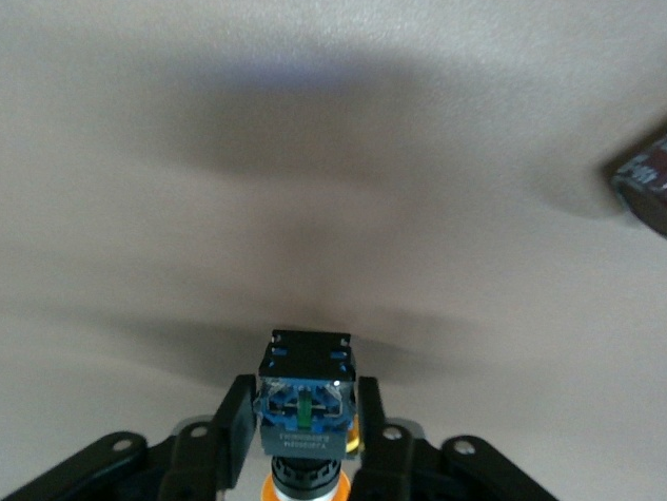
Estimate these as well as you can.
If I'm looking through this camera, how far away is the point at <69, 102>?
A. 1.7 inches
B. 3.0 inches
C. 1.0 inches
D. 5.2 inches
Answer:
D
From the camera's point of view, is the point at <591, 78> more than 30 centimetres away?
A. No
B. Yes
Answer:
A
